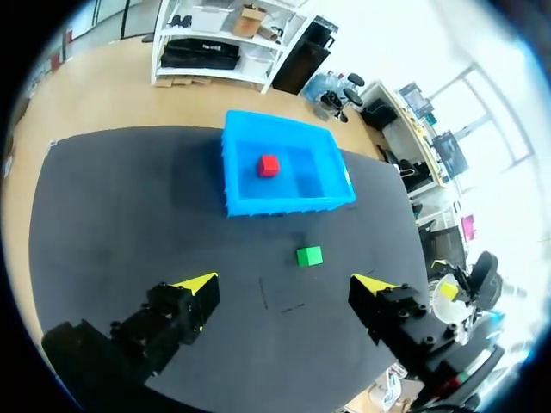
If the image is read out row by row starting from the top, is the small red cube near (x=269, y=163) reached after the green cube near (x=308, y=255)?
No
If the robot collected items in top-down order as shown in the photo, which of the green cube near (x=308, y=255) or the small red cube near (x=269, y=163) would be collected earlier?
The small red cube
